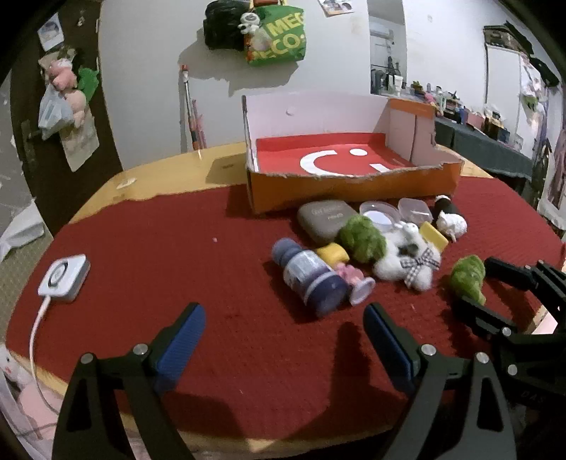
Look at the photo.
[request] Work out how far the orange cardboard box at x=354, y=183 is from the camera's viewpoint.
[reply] 0.188 m.
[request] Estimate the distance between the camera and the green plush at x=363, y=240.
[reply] 0.148 m.
